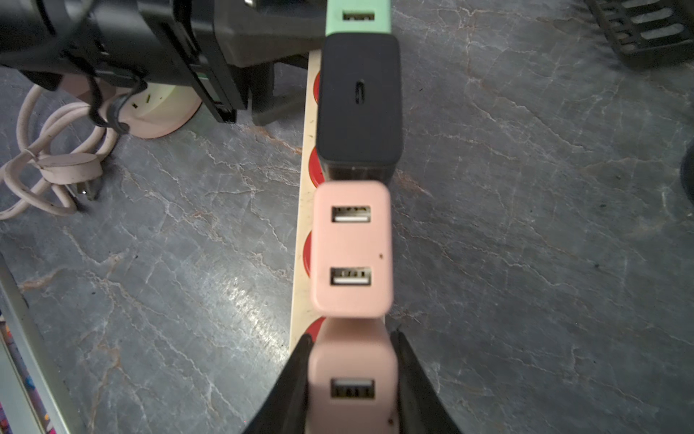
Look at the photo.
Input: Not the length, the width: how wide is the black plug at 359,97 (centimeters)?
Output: 2.7 centimeters
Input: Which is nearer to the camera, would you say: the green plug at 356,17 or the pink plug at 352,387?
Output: the pink plug
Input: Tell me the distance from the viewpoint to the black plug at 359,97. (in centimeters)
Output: 7.9 centimeters
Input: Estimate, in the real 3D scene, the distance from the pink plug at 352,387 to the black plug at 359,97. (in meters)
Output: 0.081 meters
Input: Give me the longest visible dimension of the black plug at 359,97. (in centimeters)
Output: 4.8 centimeters
